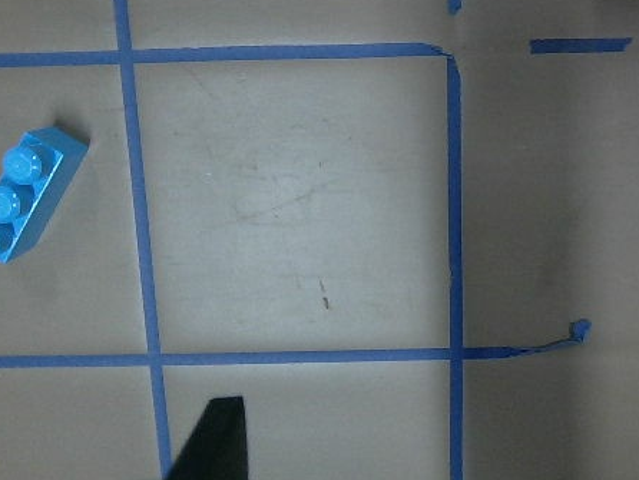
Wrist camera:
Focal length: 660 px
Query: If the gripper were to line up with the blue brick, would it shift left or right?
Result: left
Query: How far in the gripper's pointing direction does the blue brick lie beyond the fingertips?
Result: 29.4 centimeters
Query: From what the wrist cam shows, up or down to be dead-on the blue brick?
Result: up
